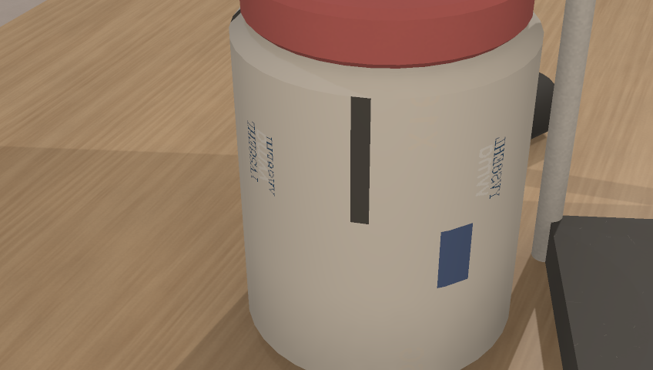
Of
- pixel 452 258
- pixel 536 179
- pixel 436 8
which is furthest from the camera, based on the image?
pixel 536 179

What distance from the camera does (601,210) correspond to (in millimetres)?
355

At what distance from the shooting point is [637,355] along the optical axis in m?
0.266

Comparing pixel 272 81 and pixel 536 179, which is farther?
pixel 536 179

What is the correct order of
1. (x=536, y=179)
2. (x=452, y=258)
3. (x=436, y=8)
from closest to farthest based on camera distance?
(x=436, y=8)
(x=452, y=258)
(x=536, y=179)

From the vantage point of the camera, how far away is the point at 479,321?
0.273 meters

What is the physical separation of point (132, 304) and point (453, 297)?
112 millimetres

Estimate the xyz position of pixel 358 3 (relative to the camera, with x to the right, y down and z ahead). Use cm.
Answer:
(0.7, -4.1, 21.7)

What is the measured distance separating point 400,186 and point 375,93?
26 mm

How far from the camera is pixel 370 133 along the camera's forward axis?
227 millimetres

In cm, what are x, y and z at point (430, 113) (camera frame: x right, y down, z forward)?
(2.5, -1.7, 22.5)

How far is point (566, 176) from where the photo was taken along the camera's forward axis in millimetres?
311

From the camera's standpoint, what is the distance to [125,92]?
0.435 metres

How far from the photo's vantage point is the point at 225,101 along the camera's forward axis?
428mm

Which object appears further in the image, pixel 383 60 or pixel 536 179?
pixel 536 179

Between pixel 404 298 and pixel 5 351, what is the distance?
5.05 inches

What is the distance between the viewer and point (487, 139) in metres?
0.236

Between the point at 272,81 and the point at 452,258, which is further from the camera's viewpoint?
the point at 452,258

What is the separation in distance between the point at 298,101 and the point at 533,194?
16.1 centimetres

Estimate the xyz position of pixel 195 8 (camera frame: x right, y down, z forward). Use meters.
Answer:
(-0.071, -0.095, 0.515)

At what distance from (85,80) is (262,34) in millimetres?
234

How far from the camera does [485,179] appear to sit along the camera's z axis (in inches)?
9.59
